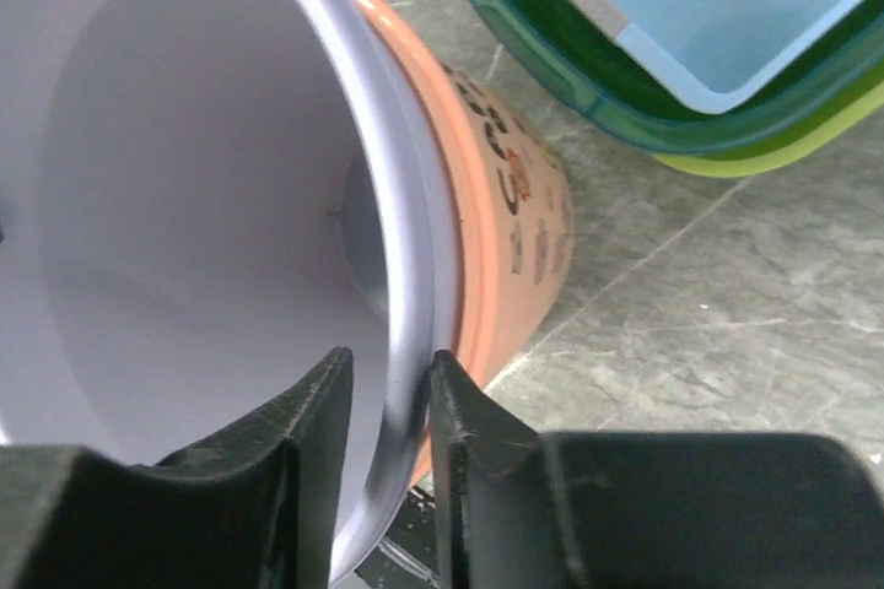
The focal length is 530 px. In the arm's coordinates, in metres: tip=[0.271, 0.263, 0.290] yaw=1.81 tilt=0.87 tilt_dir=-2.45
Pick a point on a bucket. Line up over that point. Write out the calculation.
Bucket: at (186, 144)
Spot straight below the gripper: (577, 281)
Gap right in the picture ≈ -0.161 m
Gap up in the picture ≈ 0.082 m
Picture right, in the arm's axes = (cos(yaw), sin(yaw)) = (cos(1.81), sin(1.81)) = (-0.237, 0.972)
Picture up, in the arm's axes = (-sin(yaw), cos(yaw)) = (-0.972, -0.237)
Move = gap right × picture right + gap up × picture up = -0.161 × (-0.237, 0.972) + 0.082 × (-0.972, -0.237) = (-0.042, -0.176) m
Target = tip + move = (0.271, 0.263) + (-0.042, -0.176) = (0.229, 0.087) m
Distance to move = √((-0.042)² + (-0.176)²) = 0.181 m
Lined up before the move (within 0.02 m)? 0.181 ≥ 0.02, so no
